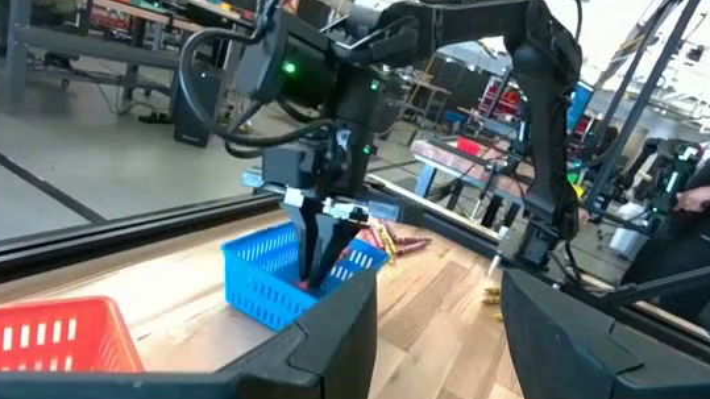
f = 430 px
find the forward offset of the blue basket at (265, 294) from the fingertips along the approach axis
21.8 centimetres or so.
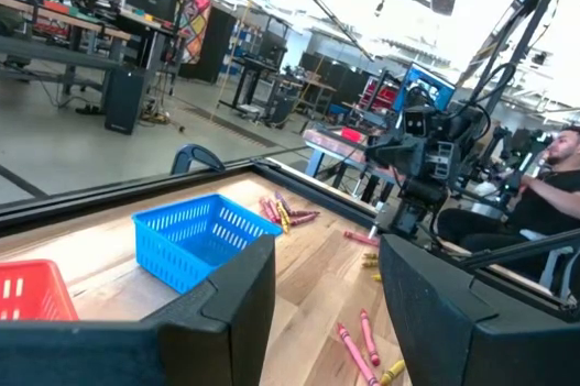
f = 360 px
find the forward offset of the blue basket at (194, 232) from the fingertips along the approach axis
32.2 centimetres or so.
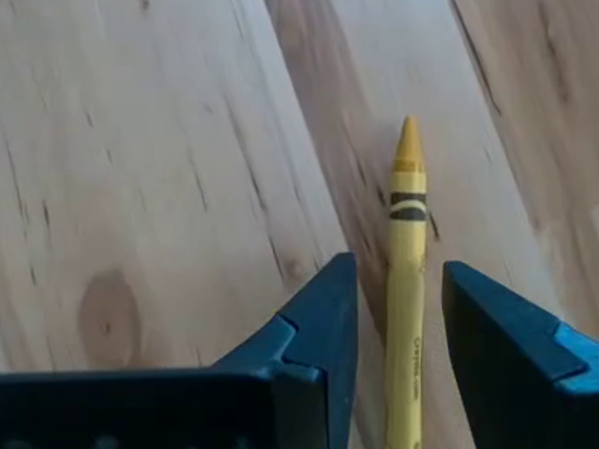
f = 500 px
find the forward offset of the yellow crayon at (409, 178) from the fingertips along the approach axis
1.6 centimetres or so.
